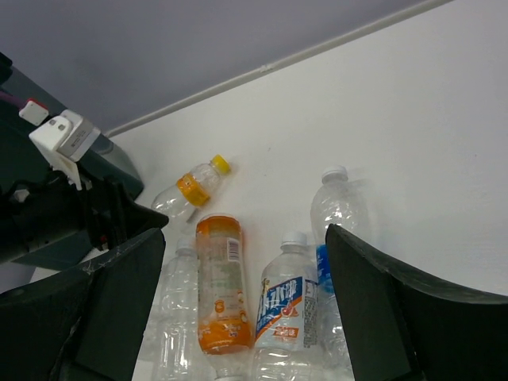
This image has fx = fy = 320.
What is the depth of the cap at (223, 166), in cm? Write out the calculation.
True size ≈ 3.6 cm
Edge pixels: (213, 157), (229, 172)
Apparent size = sqrt((229 - 213)^2 + (172 - 157)^2) = 22 px
Depth = focal length * true size / apparent size = 320 * 3.6 / 22 = 52.4 cm
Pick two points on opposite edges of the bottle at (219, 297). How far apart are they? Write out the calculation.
True size ≈ 5.6 cm
Edge pixels: (199, 298), (245, 297)
Apparent size = sqrt((245 - 199)^2 + (298 - 297)^2) = 46 px
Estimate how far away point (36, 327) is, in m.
0.064
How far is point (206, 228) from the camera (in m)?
0.424
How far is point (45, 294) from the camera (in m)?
0.073
